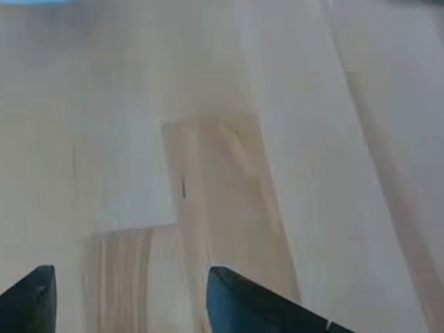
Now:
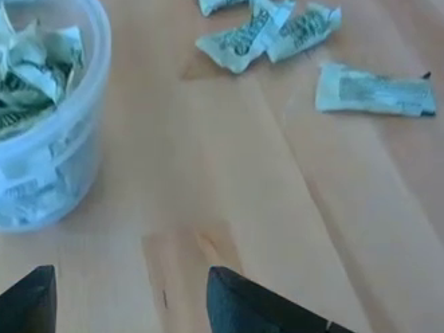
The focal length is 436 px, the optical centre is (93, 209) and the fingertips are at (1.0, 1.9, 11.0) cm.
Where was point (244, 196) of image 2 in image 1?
[277, 87]
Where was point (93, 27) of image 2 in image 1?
out of view
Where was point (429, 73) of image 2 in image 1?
out of view
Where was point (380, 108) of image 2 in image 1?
out of view
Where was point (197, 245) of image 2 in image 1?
[220, 132]
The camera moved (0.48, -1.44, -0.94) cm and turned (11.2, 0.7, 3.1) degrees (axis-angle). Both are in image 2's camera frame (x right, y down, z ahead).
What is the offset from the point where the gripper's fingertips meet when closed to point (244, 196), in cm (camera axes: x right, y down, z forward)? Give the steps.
Match in image 1: (277, 87)
Lens distortion: small
Without the rotation = (277, 87) rotated by (-11.2, -0.7, -3.1) degrees = (260, 166)
Disparity in y = 166 − 196 = -30 px
Pixels from centre = 166 − 209 = -43 px
Depth = (focal length × move down − pixels from centre × move ahead) ÷ disparity = (436 × (-1.44) − (-43) × (-0.94)) ÷ (-30) = (-627.84 − 40.42) ÷ (-30) = -668.26 ÷ (-30) = 22.3 cm
Right of the camera = (x − centre x) × depth ÷ focal length = (244 − 93) × 22.3 ÷ 436 = 7.7 cm
Down from the camera = (y − centre y) × depth ÷ focal length = (196 − 209) × 22.3 ÷ 436 = -0.7 cm
Offset = (right, down, depth) − fingertips = (7.7, -0.7, 22.3) − (1.0, 1.9, 11.0) = (6.7, -2.6, 11.3) cm
Between the fingers? no
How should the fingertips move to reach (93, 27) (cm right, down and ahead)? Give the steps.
Match in image 1: out of view, so can't triangulate
Depth by eye ≈ 16.4 cm
Right of the camera = (x − centre x) × depth ÷ focal length = (93 − 93) × 16.4 ÷ 436 = 0.0 cm
Down from the camera = (y − centre y) × depth ÷ focal length = (27 − 209) × 16.4 ÷ 436 = -6.8 cm
Offset = (right, down, depth) − fingertips = (0.0, -6.8, 16.4) − (1.0, 1.9, 11.0) = (-1.0, -8.7, 5.4) cm
Between the fingers? no
